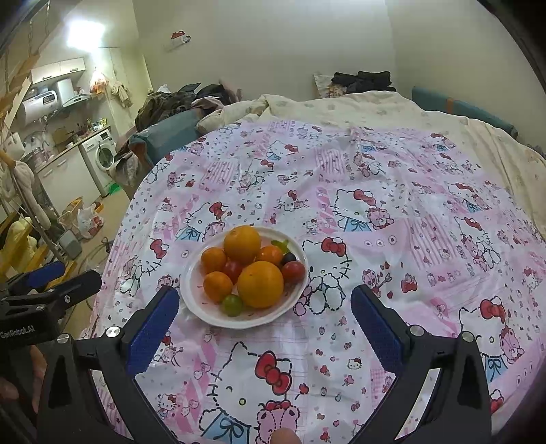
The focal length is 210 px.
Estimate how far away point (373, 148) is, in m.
0.550
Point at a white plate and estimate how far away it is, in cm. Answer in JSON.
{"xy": [191, 285], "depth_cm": 30.9}
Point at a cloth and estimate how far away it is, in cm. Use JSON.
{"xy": [392, 205], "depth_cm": 35.6}
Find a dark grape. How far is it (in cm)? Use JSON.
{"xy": [288, 258], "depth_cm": 31.4}
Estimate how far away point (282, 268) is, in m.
0.297
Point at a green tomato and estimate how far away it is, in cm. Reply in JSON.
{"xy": [233, 305], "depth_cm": 26.8}
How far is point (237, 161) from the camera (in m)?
0.625
